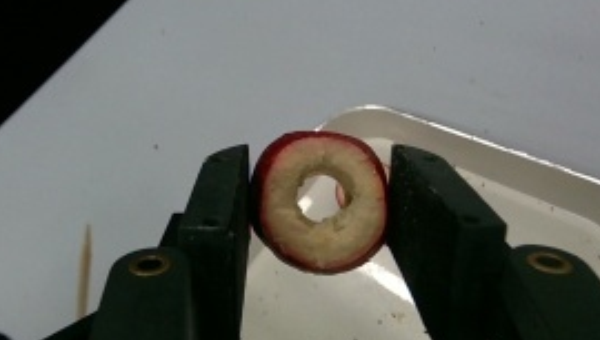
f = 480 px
Which is nearest the camera out of the spot at (541,1) and the tray at (587,192)?
Answer:
the tray at (587,192)
Find the depth of the spot at (414,43). (Unit: millimeters)
Answer:
approx. 277 millimetres
Is the spot at (10,232) more in the foreground than the spot at (138,5)? Return a boolean.
Answer:
true
Camera distance of the spot at (54,325) in millimeters?
Answer:
approx. 275 millimetres
Which has the lower depth value, the spot at (161,203) or the spot at (343,258)?
Answer:
the spot at (343,258)
Estimate the distance that separates the spot at (54,325) and the tray at (587,192). (Unit: millimeters)
Answer:
approx. 277 millimetres
